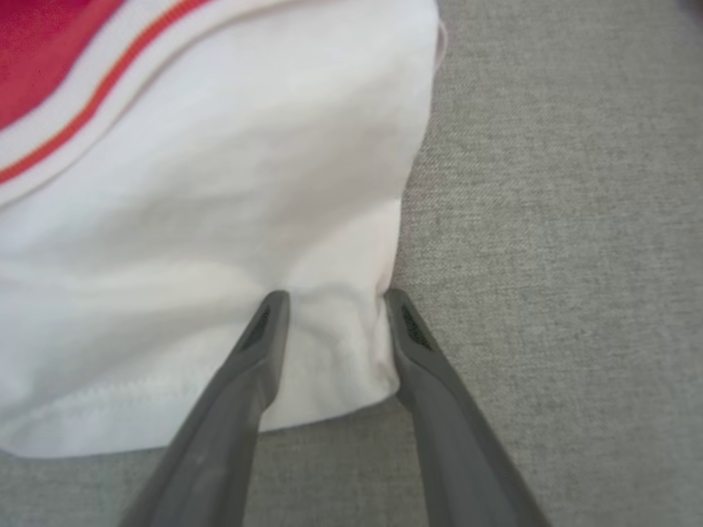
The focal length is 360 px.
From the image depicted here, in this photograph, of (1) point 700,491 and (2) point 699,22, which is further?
(2) point 699,22

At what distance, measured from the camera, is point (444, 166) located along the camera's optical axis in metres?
0.109

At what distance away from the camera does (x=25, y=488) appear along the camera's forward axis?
8.9 centimetres

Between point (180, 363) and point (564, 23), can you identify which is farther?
point (564, 23)

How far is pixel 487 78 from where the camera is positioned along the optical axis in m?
0.118

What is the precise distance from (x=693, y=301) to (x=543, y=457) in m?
0.062

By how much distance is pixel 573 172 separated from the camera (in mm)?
108

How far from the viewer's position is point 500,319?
0.098m

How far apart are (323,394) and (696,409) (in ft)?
0.333

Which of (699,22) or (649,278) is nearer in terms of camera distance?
(649,278)

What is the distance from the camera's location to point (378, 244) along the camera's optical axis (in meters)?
0.102

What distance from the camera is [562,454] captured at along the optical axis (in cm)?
8.9

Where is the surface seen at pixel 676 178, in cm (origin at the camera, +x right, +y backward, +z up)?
(9.9, -10.8, 2.6)

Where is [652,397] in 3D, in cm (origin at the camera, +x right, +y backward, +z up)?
(8.1, -9.2, -3.6)

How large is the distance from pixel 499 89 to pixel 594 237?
0.179 feet

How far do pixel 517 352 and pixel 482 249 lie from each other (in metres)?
0.030

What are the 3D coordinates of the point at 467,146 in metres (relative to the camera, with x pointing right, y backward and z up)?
(0.035, -0.111, 0.035)

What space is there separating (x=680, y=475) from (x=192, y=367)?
0.133 m

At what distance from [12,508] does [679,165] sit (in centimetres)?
21.9

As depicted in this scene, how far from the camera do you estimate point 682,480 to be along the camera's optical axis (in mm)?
87

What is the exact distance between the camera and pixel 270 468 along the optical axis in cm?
8.9
